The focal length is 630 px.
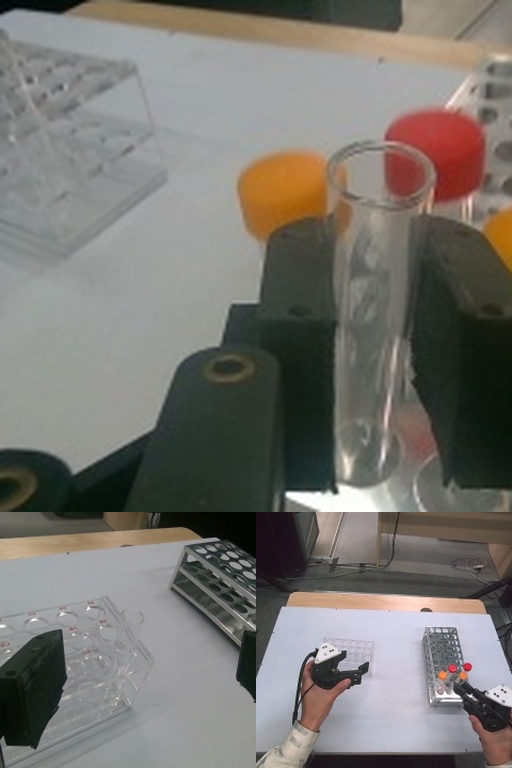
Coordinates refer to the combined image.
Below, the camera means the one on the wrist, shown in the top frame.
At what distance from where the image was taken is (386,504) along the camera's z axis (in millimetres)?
132

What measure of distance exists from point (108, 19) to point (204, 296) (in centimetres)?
46.9

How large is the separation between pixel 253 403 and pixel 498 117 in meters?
0.22

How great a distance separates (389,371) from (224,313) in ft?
0.64

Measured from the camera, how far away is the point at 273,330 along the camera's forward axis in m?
0.08

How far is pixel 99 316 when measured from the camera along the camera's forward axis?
300 millimetres

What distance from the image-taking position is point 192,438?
2.45 inches

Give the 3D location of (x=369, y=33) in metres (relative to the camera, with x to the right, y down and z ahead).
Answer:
(0.104, -0.203, 0.572)

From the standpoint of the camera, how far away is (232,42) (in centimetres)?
54.3

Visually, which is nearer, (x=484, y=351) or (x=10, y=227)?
(x=484, y=351)

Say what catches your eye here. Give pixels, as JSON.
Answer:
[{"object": "uncapped clear glass tube", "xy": [377, 279]}]

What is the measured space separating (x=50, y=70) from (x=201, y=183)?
9.9 cm

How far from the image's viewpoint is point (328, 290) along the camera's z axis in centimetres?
8.5

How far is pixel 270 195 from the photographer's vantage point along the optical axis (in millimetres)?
131

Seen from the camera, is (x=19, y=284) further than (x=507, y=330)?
Yes

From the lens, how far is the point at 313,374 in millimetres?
78

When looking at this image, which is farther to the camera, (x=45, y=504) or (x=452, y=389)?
(x=452, y=389)

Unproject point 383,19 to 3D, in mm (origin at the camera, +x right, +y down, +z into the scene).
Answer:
(409, -756, 1994)
